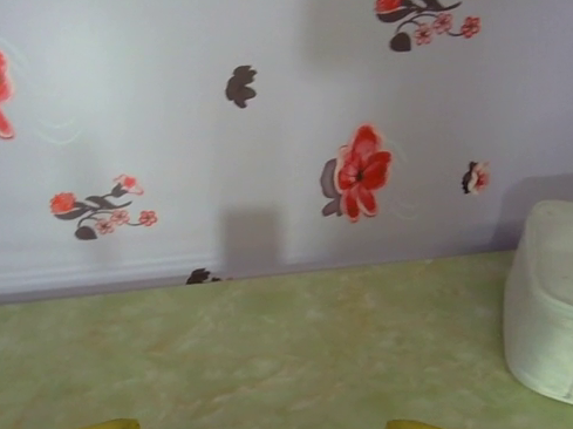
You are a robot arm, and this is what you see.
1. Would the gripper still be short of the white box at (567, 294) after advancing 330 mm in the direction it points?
no
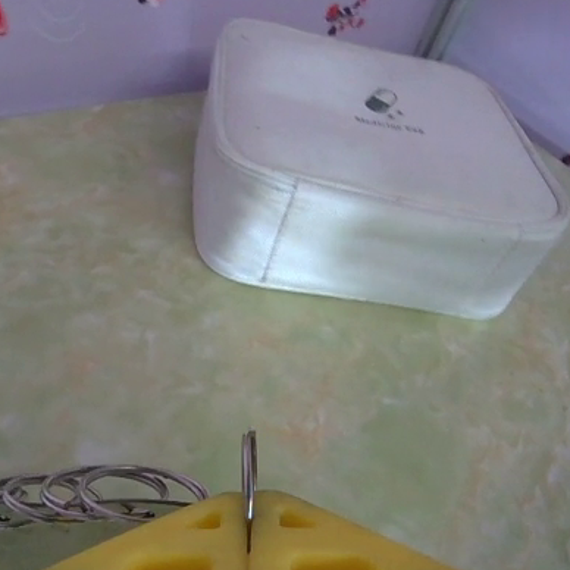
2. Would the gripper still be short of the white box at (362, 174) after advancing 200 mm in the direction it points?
yes
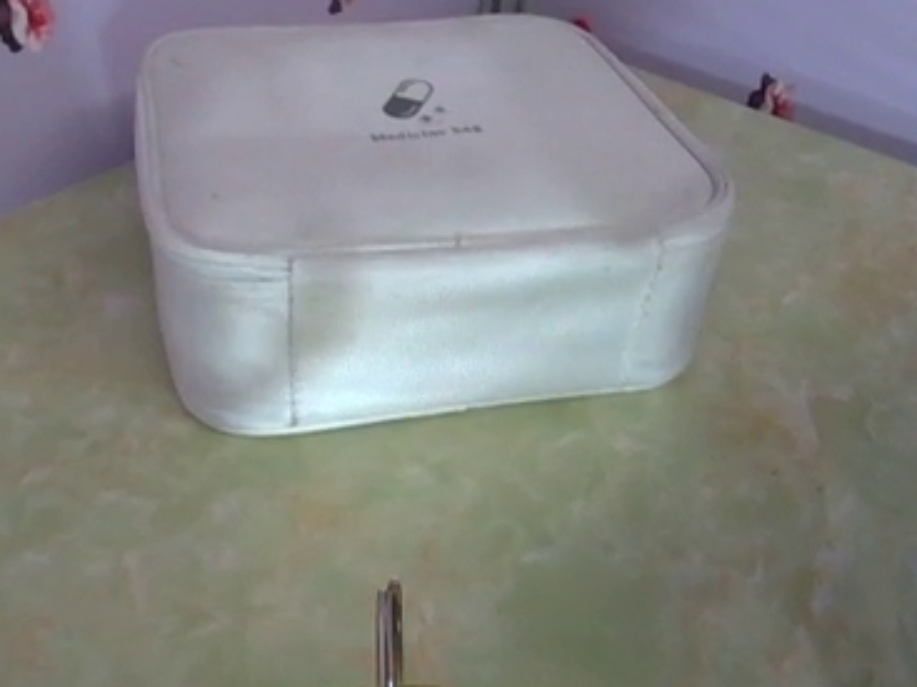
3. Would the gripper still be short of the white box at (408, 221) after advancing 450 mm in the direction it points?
no
